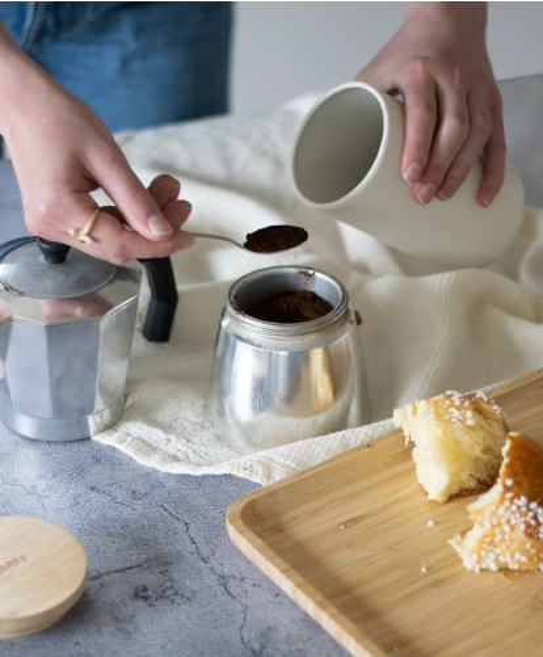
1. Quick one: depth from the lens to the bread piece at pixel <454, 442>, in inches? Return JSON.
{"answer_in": 22.2}
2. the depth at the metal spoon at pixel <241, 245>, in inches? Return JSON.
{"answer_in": 25.0}
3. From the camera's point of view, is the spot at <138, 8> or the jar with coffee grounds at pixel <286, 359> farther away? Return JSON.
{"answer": "spot at <138, 8>"}
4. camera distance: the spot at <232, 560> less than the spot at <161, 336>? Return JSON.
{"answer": true}
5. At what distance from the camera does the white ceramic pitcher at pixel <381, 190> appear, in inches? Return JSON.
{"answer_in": 24.8}
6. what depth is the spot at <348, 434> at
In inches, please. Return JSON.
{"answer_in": 23.8}
